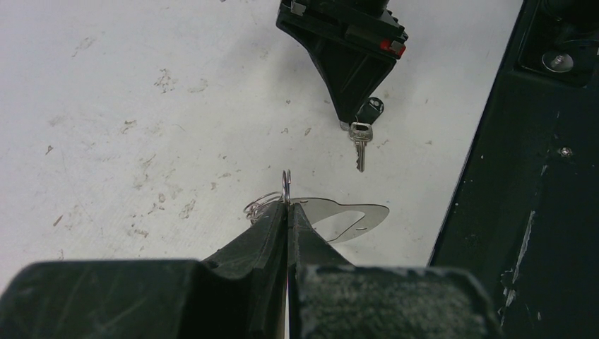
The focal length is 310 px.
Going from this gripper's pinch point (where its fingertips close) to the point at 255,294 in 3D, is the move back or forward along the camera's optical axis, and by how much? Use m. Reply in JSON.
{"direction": "back", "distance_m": 0.090}

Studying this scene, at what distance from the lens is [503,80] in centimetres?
33.0

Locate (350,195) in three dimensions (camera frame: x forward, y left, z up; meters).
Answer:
(0.297, -0.051, -0.022)

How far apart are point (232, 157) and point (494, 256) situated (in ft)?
0.867

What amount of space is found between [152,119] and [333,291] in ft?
1.220

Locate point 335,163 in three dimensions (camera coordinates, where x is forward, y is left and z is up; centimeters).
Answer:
(31.1, -3.9, 1.0)

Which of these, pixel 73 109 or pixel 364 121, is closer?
pixel 364 121

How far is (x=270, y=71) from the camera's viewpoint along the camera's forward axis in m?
0.362

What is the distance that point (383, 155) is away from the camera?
31.0 cm

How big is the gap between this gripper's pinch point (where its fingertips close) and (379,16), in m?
0.164

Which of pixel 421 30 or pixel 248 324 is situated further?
pixel 421 30

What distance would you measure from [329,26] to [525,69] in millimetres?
247

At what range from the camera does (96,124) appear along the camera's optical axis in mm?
357

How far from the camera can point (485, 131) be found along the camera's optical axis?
12.19 inches

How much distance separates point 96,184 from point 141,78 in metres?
0.141

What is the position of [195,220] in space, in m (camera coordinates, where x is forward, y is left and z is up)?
(0.302, 0.101, -0.047)

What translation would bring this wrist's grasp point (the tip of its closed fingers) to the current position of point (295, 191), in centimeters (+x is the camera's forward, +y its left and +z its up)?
(15.5, -0.3, -0.1)

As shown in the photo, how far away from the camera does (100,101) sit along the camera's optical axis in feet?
1.213

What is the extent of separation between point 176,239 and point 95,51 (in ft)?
0.961

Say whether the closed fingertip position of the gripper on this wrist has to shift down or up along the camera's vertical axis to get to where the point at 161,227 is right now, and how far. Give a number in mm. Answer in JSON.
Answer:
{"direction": "down", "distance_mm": 37}

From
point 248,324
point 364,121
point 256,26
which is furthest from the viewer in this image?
point 256,26

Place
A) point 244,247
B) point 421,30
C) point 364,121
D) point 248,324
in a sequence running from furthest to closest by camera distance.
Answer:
point 421,30
point 364,121
point 244,247
point 248,324

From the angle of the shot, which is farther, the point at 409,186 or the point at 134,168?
the point at 134,168

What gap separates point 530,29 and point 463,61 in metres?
0.087

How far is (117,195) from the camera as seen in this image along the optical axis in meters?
0.320

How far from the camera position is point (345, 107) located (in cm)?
28.9

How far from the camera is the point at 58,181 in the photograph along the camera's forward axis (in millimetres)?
333
